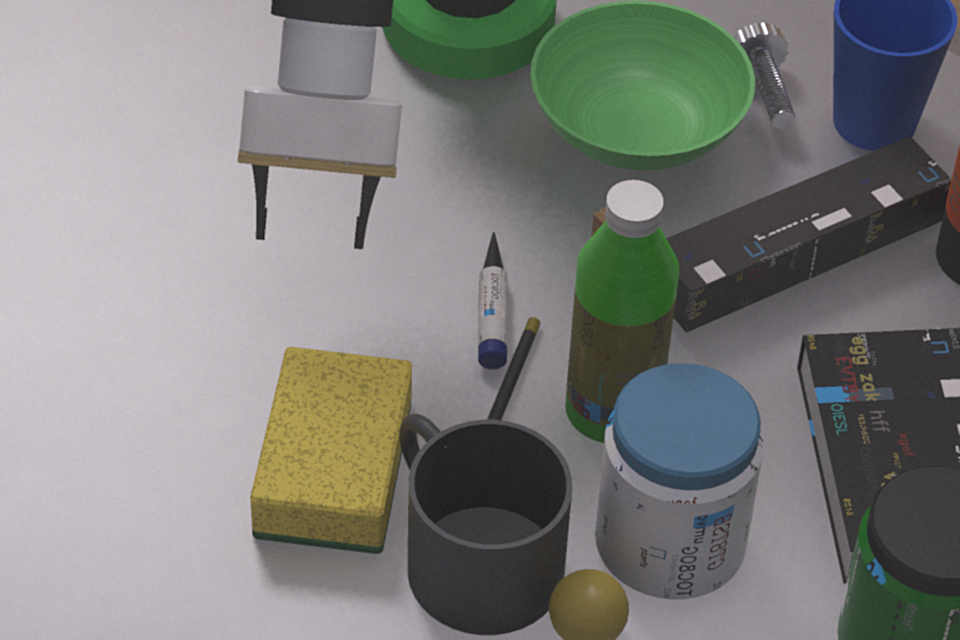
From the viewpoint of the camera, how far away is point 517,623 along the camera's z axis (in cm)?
143.6

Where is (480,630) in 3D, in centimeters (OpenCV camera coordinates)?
(0.0, 16.7, 143.5)

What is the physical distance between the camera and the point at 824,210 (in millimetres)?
1605

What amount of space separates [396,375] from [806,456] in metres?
0.239

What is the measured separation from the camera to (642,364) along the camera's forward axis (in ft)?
4.851

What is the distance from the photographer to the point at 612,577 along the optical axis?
1423 mm

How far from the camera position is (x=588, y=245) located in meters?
1.450

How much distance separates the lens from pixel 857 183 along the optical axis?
1.621 m

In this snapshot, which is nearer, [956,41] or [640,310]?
[640,310]

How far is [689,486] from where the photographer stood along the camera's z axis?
1.381 meters

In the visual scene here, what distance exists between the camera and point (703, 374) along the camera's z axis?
1.419 metres

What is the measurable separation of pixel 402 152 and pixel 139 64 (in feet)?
0.613

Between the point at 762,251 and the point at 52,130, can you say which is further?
the point at 52,130

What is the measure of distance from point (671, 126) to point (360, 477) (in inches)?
14.40

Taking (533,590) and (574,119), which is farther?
(574,119)

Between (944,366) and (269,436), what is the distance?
389 millimetres

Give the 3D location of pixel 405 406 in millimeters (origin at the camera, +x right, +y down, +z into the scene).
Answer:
(-42, 49, 1505)
